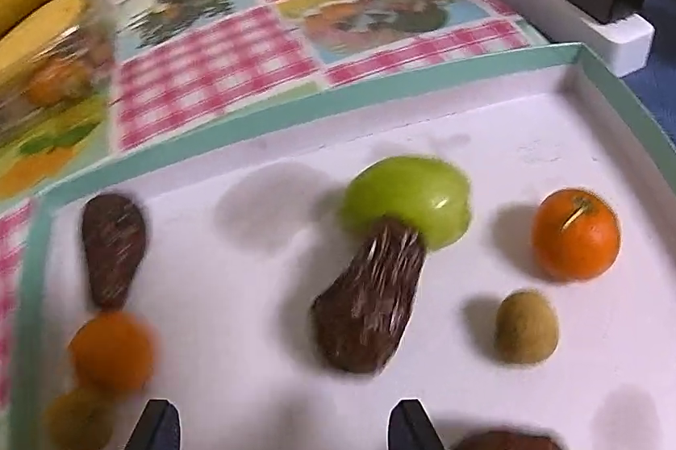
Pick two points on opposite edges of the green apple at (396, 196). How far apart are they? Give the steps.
True size ≈ 4.9 cm
Edges: (346, 187), (472, 211)
Apparent size = √((472 − 346)² + (211 − 187)²) = 128 px
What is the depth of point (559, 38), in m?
0.238
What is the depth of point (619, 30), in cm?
20.6
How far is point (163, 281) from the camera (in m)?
0.217
